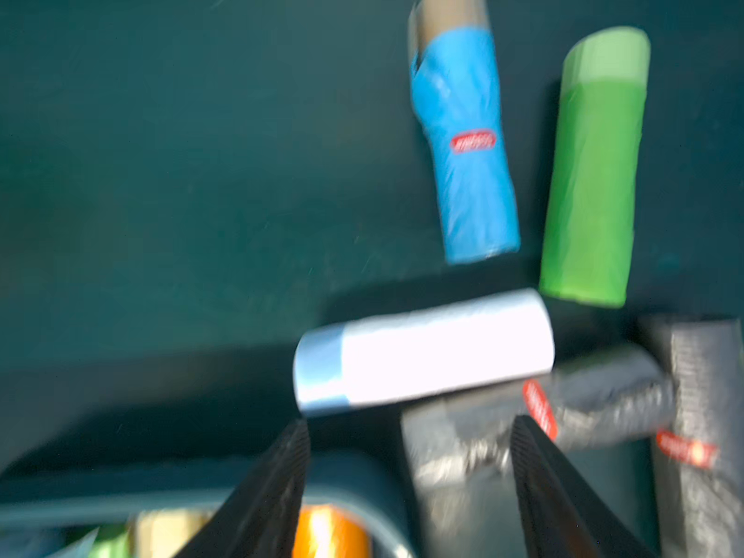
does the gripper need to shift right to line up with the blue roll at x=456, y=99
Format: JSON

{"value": true}

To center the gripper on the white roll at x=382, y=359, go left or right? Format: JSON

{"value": "left"}

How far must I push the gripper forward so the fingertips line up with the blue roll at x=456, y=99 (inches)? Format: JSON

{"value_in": 5.5}

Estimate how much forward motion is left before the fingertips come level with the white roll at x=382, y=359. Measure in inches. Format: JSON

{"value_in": 3.0}

